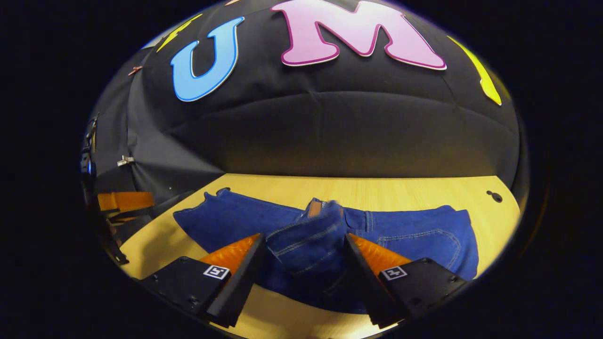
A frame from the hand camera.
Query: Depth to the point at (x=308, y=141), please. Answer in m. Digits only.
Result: 0.345
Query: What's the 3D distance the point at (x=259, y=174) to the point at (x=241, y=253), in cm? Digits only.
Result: 38.9
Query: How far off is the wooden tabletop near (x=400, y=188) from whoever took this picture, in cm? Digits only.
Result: 29.1
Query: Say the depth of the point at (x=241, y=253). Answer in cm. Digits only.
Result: 9.8
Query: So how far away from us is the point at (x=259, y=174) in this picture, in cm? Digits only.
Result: 47.1
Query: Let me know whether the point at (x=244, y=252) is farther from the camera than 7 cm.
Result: yes
